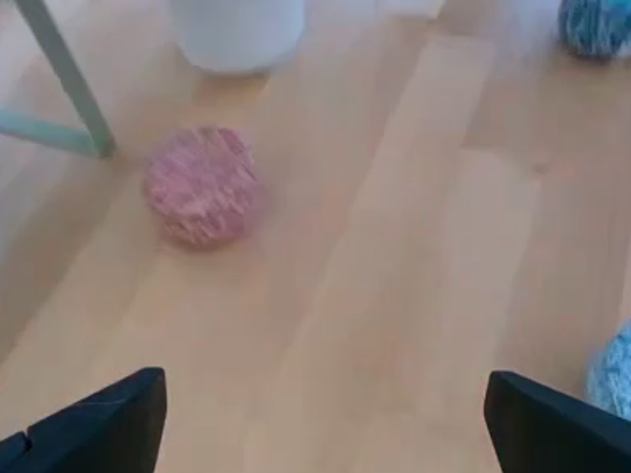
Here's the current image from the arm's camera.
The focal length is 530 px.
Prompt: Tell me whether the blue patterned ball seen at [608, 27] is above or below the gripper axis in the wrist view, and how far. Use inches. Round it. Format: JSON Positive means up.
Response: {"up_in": 4}

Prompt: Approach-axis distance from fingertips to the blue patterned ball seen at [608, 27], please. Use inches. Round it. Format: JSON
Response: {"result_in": 10}

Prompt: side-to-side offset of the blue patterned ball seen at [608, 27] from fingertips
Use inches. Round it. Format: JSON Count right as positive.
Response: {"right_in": 7}

